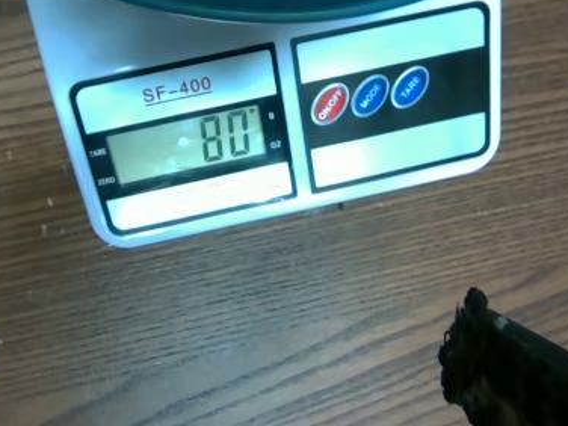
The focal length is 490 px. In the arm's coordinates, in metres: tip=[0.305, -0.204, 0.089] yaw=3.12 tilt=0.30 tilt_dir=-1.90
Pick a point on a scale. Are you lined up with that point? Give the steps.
Scale: pixel (195, 200)
Spot straight below the gripper: (204, 209)
Error right in the image: about -0.003 m
Error up in the image: about 0.004 m
Image right, in the arm's axes = (cos(yaw), sin(yaw)) = (cos(3.12), sin(3.12)) = (-1.000, 0.022)
Image up, in the arm's axes = (-sin(yaw), cos(yaw)) = (-0.022, -1.000)
Move = error right * image right + error up * image up = -0.003 * (-1.000, 0.022) + 0.004 * (-0.022, -1.000) = (0.003, -0.004) m
Target = tip + move = (0.305, -0.204) + (0.003, -0.004) = (0.308, -0.208) m
Distance to move = sqrt(0.003^2 + (-0.004)^2) = 0.005 m
Lined up (within 0.02 m)? 0.005 < 0.02, so yes
